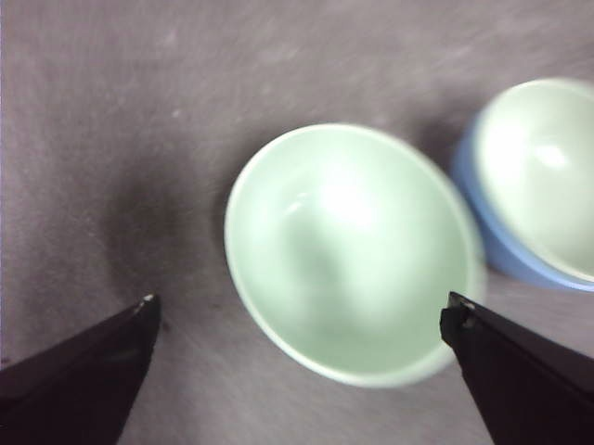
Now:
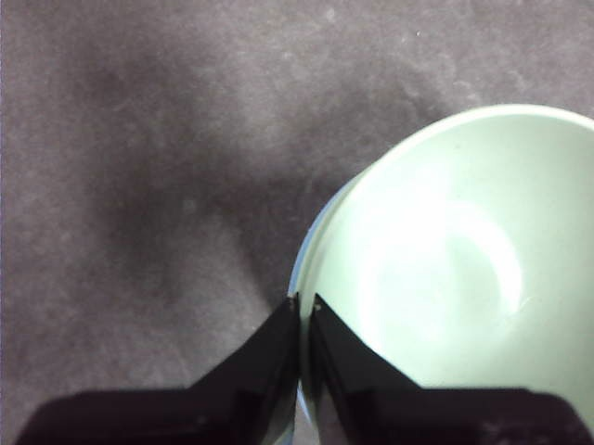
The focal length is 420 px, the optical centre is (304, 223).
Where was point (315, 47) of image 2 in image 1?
[461, 65]
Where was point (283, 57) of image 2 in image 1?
[443, 64]
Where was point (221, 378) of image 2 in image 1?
on the gripper
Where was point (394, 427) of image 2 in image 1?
on the gripper
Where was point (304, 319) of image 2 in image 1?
on the gripper
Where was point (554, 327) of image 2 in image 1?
out of view
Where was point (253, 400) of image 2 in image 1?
on the gripper
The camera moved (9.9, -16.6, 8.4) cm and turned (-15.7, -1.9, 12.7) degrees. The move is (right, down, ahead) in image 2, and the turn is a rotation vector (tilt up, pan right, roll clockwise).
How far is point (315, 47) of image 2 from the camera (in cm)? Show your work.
Same point in image 1: (461, 65)
Lens distortion: small
Without the rotation = (461, 65) rotated by (15.7, 1.9, -12.7) degrees = (446, -130)
Parallax in y = -130 - 47 = -177 px
Pixels from centre = -130 - 223 = -353 px
Depth = (focal length * move down - pixels from centre * move ahead) / parallax = (420 * (-16.6) - (-353) * 8.4) / (-177) = (-6972 - (-2965.2)) / (-177) = -4006.8 / (-177) = 22.6 cm
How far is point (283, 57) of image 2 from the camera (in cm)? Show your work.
Same point in image 1: (443, 64)
Lens distortion: small
Without the rotation = (443, 64) rotated by (15.7, 1.9, -12.7) degrees = (424, -125)
Parallax in y = -125 - 57 = -182 px
Pixels from centre = -125 - 223 = -348 px
Depth = (focal length * move down - pixels from centre * move ahead) / parallax = (420 * (-16.6) - (-348) * 8.4) / (-182) = (-6972 - (-2923.2)) / (-182) = -4048.8 / (-182) = 22.2 cm
